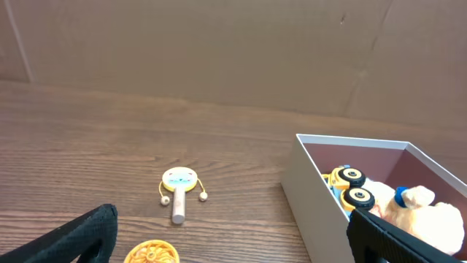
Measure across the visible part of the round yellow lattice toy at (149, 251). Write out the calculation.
Real span ≈ 4.4 cm
Edges: (130, 251), (176, 251)
Span in the image = 176 - 130 = 46 px
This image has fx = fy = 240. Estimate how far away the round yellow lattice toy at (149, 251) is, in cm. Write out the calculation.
Depth = focal length * real span / span in the image = 240 * 4.4 / 46 = 23.0 cm
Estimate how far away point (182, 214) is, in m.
0.282
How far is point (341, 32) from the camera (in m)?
0.550
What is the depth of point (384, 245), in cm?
7.3
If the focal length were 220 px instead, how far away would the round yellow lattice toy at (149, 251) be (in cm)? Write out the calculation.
Depth = focal length * real span / span in the image = 220 * 4.4 / 46 = 21.0 cm
